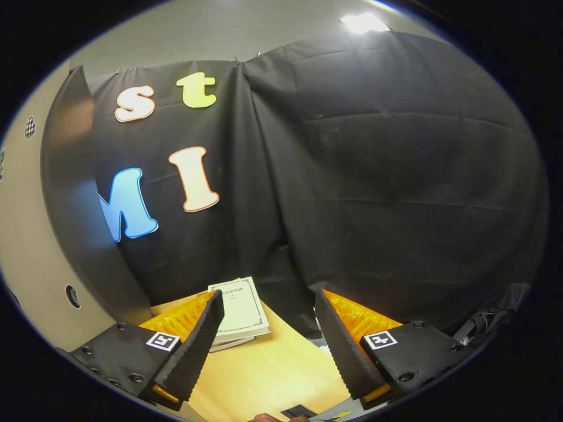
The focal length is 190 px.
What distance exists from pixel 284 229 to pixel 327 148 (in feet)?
1.49

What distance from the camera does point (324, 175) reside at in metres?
0.73

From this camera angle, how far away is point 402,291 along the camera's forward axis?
0.59 m

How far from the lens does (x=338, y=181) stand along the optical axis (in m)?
0.70

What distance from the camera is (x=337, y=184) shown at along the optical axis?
0.70 meters

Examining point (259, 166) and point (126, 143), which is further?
point (259, 166)

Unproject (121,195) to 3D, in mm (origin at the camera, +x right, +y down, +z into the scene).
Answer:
(-602, -73, 518)

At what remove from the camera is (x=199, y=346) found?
0.07 metres

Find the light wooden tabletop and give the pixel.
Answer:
(267, 375)

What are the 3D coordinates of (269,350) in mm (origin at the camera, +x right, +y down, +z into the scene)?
(-26, 484, 424)

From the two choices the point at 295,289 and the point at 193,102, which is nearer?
the point at 193,102

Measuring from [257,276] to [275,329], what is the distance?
16.24 inches

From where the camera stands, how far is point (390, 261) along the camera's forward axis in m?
0.61

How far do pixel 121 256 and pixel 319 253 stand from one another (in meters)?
0.78

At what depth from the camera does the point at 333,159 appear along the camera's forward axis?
0.69m

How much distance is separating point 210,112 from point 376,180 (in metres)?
0.81

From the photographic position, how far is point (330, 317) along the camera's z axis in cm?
10.3

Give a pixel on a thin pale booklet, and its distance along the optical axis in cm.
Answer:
(241,310), 46.9 cm
